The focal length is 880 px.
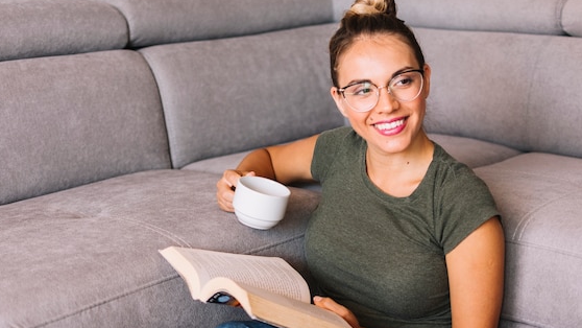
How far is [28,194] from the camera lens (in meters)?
2.18

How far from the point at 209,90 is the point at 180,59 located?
120 millimetres

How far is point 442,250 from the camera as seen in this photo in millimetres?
1545

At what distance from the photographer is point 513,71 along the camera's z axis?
2.53 metres

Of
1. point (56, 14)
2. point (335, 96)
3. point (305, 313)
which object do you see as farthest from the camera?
point (56, 14)

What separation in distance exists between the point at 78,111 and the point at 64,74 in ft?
0.34

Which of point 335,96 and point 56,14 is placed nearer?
point 335,96

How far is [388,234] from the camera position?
1584 millimetres

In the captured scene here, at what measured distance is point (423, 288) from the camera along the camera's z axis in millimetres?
1529

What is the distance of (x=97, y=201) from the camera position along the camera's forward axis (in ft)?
6.77

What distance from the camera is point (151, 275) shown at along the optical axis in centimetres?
164

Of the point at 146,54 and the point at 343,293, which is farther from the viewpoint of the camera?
the point at 146,54

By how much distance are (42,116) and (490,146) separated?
1245 mm

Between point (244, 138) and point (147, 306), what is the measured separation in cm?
106

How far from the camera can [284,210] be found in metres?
1.76

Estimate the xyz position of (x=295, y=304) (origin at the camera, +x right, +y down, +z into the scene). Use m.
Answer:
(0.01, 0.22, 1.36)

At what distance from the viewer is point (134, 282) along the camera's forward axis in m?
1.60

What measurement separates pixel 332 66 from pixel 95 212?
2.25 feet

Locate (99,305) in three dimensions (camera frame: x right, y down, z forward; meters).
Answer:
(-0.33, 0.25, 1.54)

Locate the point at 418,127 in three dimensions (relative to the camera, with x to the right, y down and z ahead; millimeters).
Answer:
(223, -63, 1548)

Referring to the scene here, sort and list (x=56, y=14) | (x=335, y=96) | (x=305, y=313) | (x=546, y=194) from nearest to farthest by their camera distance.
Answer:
(x=305, y=313) < (x=335, y=96) < (x=546, y=194) < (x=56, y=14)

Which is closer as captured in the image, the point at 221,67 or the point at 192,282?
the point at 192,282

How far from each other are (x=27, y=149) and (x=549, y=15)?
1480mm
